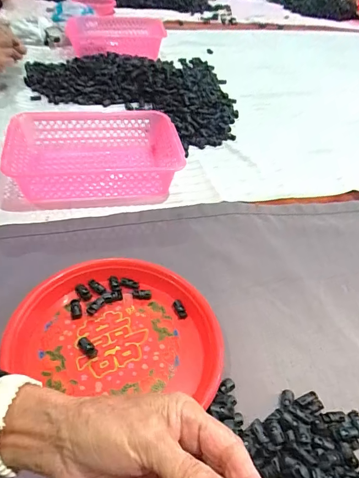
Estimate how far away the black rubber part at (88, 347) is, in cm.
45.0
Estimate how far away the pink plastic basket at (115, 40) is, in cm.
116.2
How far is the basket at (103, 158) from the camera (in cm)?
69.9
